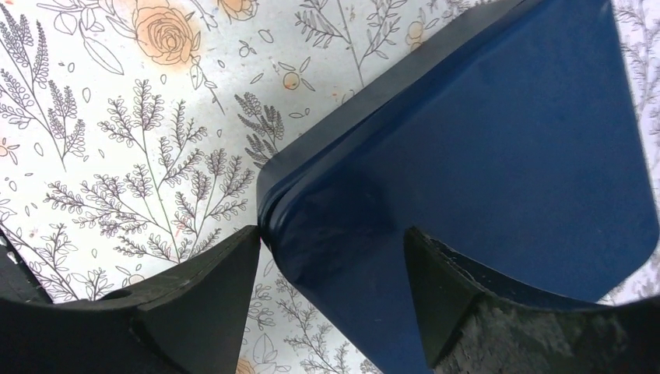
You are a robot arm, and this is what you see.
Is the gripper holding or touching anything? The gripper's fingers are open at the dark blue object, but whether they are touching or gripping it isn't clear.
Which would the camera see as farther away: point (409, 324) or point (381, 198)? point (409, 324)
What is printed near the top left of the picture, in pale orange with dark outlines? A rose-like flower
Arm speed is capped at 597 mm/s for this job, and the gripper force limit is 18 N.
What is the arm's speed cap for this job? The arm's speed is capped at 597 mm/s.
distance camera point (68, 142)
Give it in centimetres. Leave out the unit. 16.8
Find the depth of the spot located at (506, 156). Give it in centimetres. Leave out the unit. 15.5
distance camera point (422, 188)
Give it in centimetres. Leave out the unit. 14.6
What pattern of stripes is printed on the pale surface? The pale surface isn't striped; it's printed with flowers and leafy stems.
